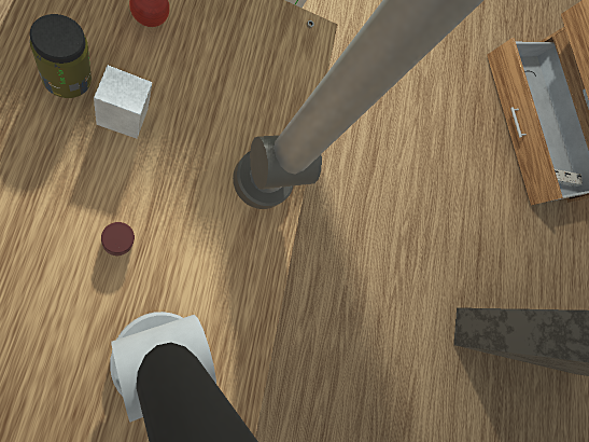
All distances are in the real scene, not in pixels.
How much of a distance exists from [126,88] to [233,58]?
243 millimetres

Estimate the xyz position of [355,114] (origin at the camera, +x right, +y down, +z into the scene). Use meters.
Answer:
(0.064, -0.112, 0.457)

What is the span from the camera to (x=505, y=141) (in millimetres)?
1853

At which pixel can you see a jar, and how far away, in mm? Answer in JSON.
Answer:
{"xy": [60, 55], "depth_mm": 547}

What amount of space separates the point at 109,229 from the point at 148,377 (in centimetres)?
24.2

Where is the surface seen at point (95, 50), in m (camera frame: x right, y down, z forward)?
(-0.322, -0.275, 0.683)

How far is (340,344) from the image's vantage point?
141.6cm

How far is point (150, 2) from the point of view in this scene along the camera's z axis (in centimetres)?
67.1

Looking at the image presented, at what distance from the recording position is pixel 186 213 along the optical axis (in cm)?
69.6

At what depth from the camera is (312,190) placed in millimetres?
1471

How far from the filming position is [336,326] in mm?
1421

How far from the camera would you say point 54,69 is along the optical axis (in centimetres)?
56.6

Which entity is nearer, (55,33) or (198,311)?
(55,33)

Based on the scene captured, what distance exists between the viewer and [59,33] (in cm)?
55.0

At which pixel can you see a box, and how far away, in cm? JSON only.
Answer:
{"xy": [122, 101], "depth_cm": 58.8}

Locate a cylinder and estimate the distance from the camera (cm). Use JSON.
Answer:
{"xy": [117, 238], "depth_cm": 61.3}

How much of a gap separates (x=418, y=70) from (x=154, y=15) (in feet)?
4.30

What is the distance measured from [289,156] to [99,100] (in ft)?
0.89
